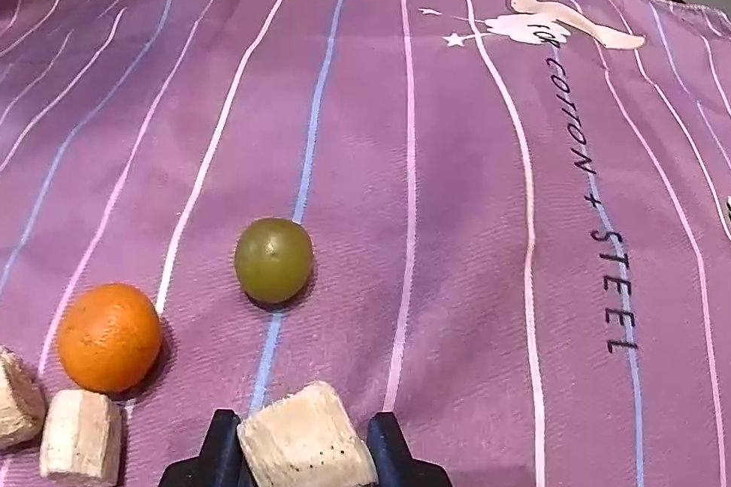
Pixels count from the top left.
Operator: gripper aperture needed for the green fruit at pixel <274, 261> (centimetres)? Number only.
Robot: 2.7
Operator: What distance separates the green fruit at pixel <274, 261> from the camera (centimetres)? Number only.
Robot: 14.2
